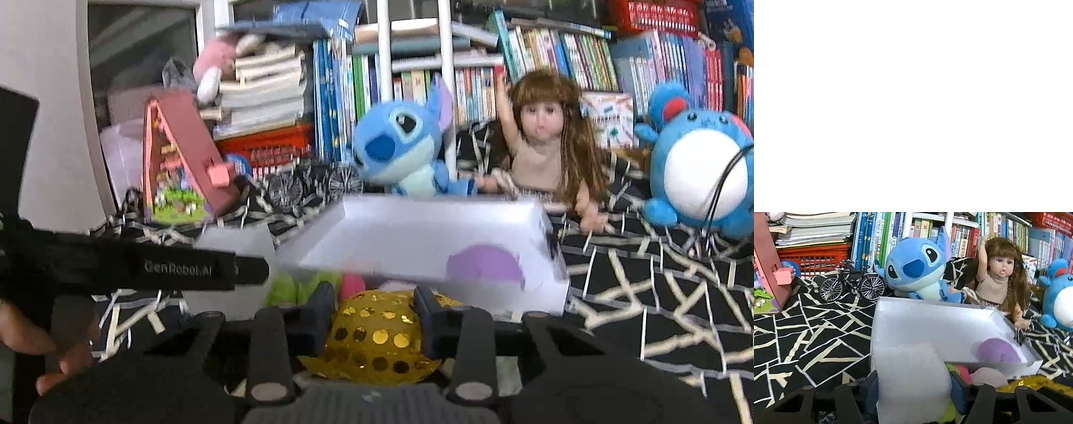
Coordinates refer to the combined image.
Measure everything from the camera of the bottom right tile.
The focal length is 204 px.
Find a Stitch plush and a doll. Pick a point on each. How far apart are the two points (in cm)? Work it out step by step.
Stitch plush: pixel (918, 266), depth ≈ 42.5 cm
Doll: pixel (999, 274), depth ≈ 48.9 cm
Gap in the image plane ≈ 21.5 cm
Depth gap = 48.9 - 42.5 = 6.4 cm
Distance = sqrt(gap in the image plane^2 + depth gap^2) = sqrt(21.5^2 + 6.4^2) = 22.4 cm
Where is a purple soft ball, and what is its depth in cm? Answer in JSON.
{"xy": [998, 351], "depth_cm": 32.9}
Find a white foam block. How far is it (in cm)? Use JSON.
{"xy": [910, 383], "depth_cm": 13.4}
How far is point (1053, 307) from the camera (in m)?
0.51
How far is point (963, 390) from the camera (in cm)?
10.6
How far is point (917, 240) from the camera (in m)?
0.43
